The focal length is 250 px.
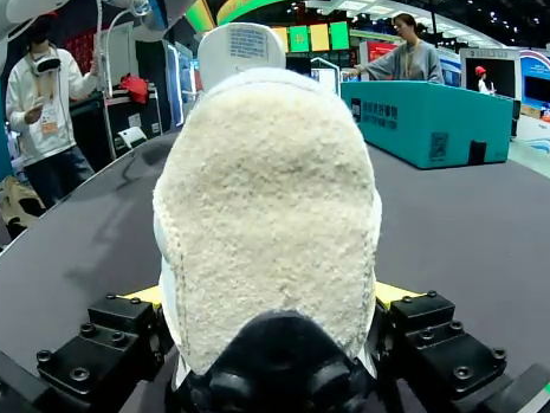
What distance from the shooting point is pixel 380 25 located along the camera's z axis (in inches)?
234.60

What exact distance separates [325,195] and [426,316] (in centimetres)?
5.3

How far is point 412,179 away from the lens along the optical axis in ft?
1.05

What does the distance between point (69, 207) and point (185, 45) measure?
771.4cm

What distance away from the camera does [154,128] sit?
236.2cm

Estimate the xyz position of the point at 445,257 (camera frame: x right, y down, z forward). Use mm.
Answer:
(139, 43, 167)

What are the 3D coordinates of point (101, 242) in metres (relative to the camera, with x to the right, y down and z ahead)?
(-0.182, 0.040, 0.216)

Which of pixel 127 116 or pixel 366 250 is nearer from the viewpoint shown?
pixel 366 250

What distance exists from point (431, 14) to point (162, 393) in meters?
9.68

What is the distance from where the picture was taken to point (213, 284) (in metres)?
0.06

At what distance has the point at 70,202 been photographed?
32.1cm

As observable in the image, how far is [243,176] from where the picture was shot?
6.5cm

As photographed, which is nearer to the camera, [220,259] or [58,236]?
[220,259]

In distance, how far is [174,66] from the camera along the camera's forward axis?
5212 millimetres

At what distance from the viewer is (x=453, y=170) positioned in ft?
1.13

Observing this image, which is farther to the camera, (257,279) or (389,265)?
(389,265)
